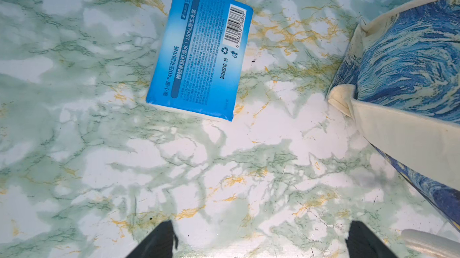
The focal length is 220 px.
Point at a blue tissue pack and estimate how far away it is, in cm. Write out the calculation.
Location: (198, 67)
Edge pixels: (162, 41), (242, 62)
Span in the image = √((242 − 162)² + (62 − 41)²) = 83 px
Real span ≈ 8.7 cm
Depth = focal length × real span / span in the image = 220 × 8.7 / 83 = 23.1 cm
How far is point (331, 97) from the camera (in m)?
0.347
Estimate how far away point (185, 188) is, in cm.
28.6
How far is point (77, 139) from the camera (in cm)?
25.9
